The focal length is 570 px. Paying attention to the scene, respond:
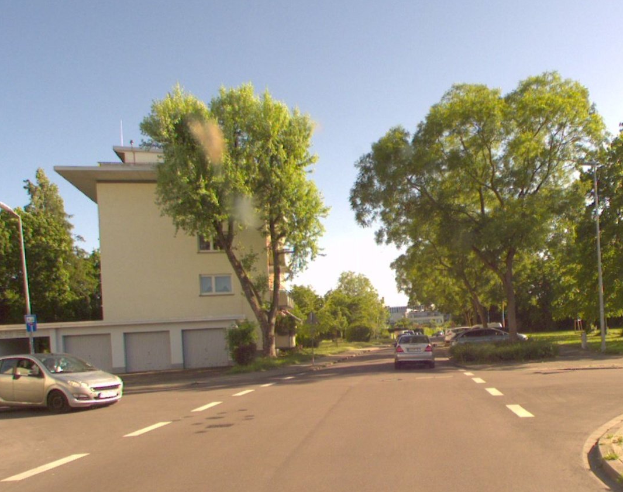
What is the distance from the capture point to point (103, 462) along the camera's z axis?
308 inches

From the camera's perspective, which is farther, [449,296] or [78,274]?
[78,274]

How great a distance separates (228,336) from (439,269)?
2033 centimetres

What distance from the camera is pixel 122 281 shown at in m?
38.1

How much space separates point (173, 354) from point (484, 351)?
55.3 feet

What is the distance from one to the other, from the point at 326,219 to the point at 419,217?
30.2ft

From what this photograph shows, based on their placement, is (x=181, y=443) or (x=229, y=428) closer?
(x=181, y=443)

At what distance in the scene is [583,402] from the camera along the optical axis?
1011 centimetres

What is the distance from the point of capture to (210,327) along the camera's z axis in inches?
1265

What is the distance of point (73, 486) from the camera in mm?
6605

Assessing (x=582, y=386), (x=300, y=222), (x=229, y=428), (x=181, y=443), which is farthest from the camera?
(x=300, y=222)

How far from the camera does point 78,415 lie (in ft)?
46.0

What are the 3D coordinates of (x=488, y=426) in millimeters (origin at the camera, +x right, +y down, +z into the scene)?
(2752, 2736, 8209)

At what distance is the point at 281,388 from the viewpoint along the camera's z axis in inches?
680

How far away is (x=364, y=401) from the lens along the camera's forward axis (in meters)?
12.5

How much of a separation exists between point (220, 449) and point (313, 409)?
12.8 ft

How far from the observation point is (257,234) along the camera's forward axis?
3924cm

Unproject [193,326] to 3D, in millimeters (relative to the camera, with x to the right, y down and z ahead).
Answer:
(-6170, 4443, 32076)

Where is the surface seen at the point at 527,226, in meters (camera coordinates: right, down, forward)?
(9.61, -0.87, 24.21)

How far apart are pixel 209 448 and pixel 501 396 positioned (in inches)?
265

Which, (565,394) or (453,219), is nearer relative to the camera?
(565,394)

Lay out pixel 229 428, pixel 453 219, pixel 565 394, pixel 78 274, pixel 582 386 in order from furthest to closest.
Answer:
pixel 78 274, pixel 453 219, pixel 582 386, pixel 565 394, pixel 229 428

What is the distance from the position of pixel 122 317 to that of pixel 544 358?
86.3 feet
